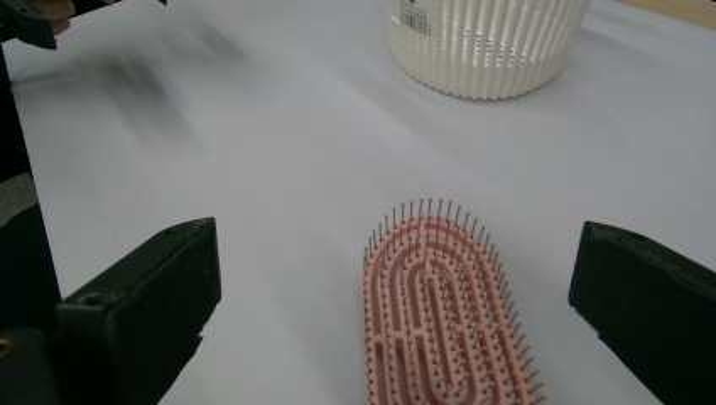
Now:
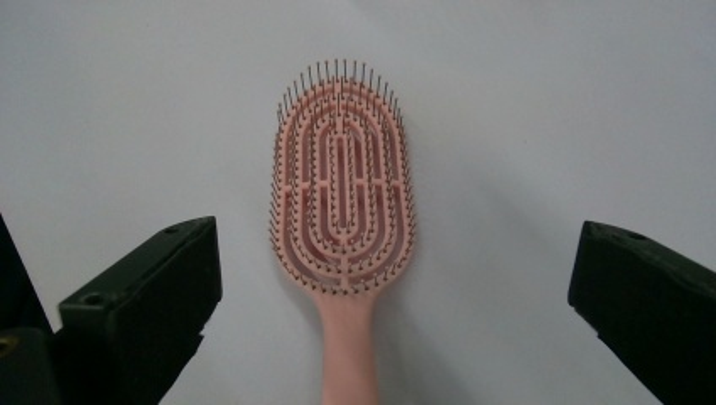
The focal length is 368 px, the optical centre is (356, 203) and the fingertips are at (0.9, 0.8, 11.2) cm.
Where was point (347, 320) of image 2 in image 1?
out of view
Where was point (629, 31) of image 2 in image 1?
out of view
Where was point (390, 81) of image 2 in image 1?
[480, 218]
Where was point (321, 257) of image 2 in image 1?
out of view
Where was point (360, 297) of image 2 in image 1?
out of view
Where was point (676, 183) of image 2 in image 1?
out of view
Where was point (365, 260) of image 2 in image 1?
out of view
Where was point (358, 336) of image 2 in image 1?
out of view
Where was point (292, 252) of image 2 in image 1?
out of view
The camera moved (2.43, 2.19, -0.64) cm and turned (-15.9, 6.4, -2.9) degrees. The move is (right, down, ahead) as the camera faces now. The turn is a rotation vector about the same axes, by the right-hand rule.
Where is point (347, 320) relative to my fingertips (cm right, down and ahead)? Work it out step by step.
Match in image 1: out of view, so can't triangulate
Estimated depth ≈ 15.7 cm
Right of the camera = (x − centre x) × depth / focal length = (347 − 356) × 15.7 / 368 = -0.4 cm
Down from the camera = (y − centre y) × depth / focal length = (320 − 203) × 15.7 / 368 = 5.0 cm
From the fingertips = (right, down, depth) − fingertips = (-0.4, 5.0, 15.7) − (0.9, 0.8, 11.2) = (-1.3, 4.2, 4.5) cm
Would closing now pinch that exact spot? no
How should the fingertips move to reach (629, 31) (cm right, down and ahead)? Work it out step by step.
Match in image 1: out of view, so can't triangulate
Estimated depth ≈ 24.2 cm
Right of the camera ≈ 18.1 cm
Down from the camera ≈ -11.5 cm
From the fingertips = (right, down, depth) − fingertips = (18.1, -11.5, 24.2) − (0.9, 0.8, 11.2) = (17.2, -12.3, 13.0) cm
Would closing now pinch that exact spot? no
